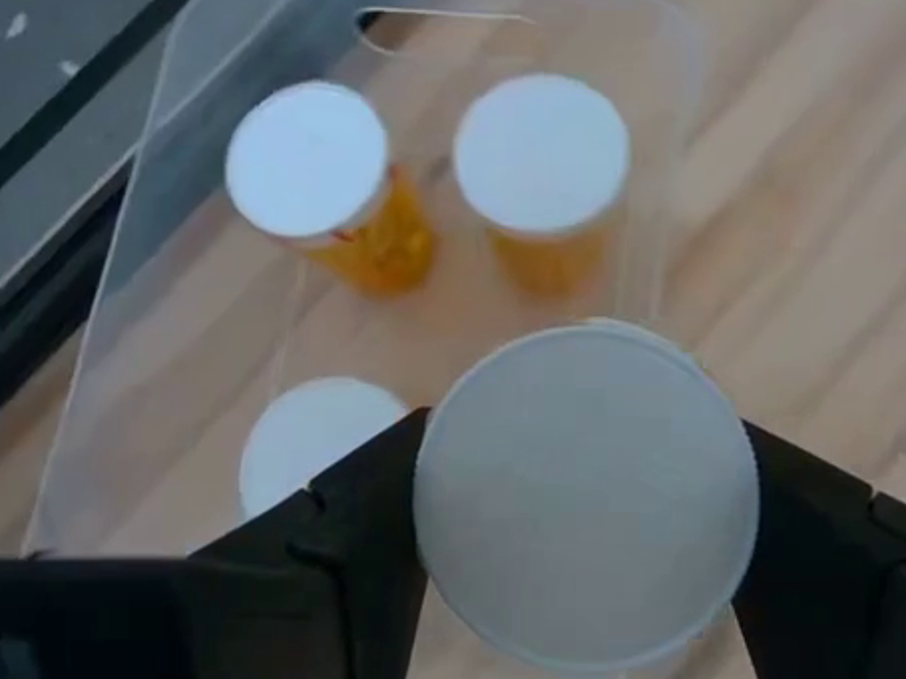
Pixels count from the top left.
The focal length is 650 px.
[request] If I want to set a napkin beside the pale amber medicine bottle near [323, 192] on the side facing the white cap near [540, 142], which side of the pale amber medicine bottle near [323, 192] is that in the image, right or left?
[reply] right
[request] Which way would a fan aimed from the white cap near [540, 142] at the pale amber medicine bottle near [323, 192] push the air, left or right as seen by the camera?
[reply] left
